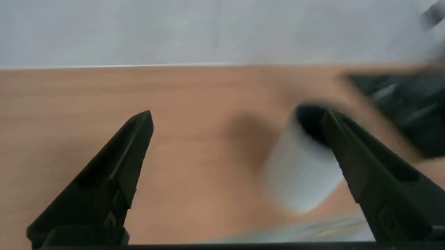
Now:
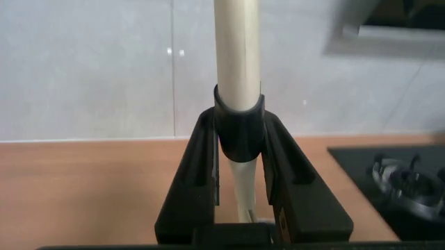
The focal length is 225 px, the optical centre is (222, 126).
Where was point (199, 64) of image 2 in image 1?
out of view
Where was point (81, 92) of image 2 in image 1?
[136, 27]
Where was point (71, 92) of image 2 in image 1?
[127, 27]
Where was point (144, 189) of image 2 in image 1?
[204, 107]
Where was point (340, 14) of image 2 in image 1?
out of view
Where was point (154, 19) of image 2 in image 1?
out of view
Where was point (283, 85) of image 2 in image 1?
[309, 16]
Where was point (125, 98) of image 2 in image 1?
[173, 32]
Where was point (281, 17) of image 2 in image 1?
out of view
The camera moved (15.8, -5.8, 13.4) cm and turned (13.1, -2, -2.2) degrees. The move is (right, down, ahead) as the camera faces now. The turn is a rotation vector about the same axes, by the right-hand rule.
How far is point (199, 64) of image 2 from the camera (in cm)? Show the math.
Match in image 1: out of view, so can't triangulate
Depth by eye: about 62.9 cm
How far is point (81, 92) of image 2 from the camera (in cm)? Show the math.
Match in image 1: (136, 27)
Lens distortion: small
With the camera's turn undone = (136, 27) rotated by (-13.1, 2, 2.2) degrees = (153, 82)
Disparity in x = 153 - 81 = 72 px
Pixels from centre = 153 - 222 = -69 px
Depth = (focal length * move right - pixels from centre * move ahead) / disparity = (225 * 15.8 - (-69) * 13.4) / 72 = (3555 - (-924.6)) / 72 = 4479.6 / 72 = 62.2 cm
